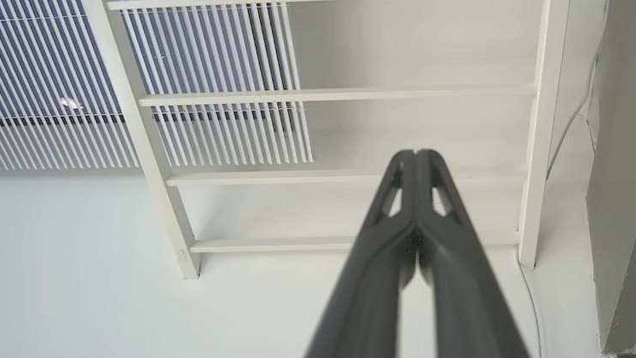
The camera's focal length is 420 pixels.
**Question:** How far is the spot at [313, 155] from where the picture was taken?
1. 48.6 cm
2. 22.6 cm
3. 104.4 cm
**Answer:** 3. 104.4 cm

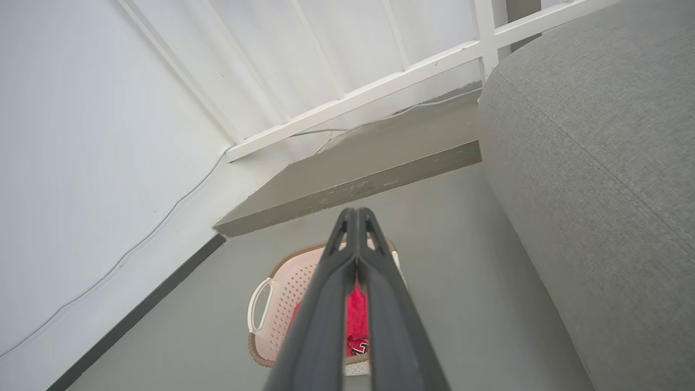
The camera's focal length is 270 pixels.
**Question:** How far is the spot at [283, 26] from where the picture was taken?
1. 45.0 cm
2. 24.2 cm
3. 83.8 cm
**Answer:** 3. 83.8 cm

